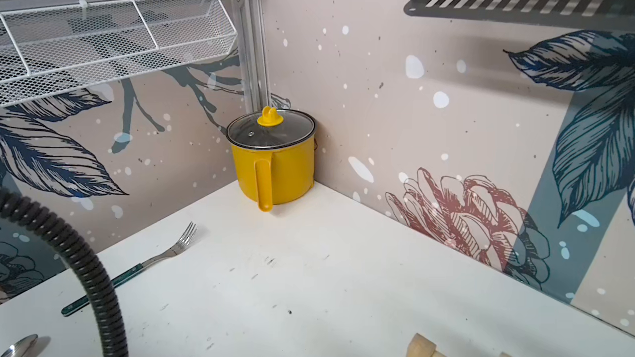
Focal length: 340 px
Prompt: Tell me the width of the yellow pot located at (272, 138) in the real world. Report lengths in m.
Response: Probably around 0.150 meters.

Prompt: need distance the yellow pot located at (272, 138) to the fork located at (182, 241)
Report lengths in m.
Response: 0.228 meters

